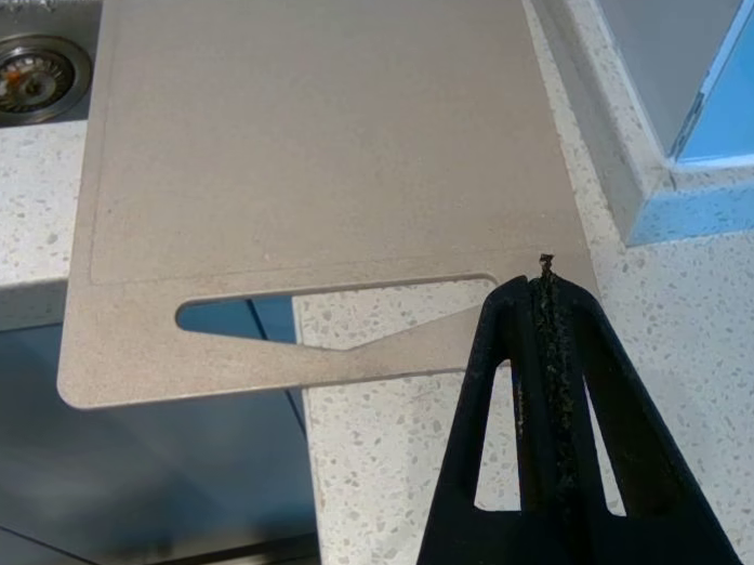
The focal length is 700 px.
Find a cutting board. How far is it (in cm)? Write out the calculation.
Location: (322, 146)
Opposite edges: (83, 169), (565, 169)
Size in the image = 565 − 83 = 482 px
True size ≈ 23.4 cm
Distance = focal length × true size ÷ size in the image = 700 × 23.4 ÷ 482 = 34.0 cm
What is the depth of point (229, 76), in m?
0.363
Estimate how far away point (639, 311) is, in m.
0.320
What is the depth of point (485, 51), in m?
0.385
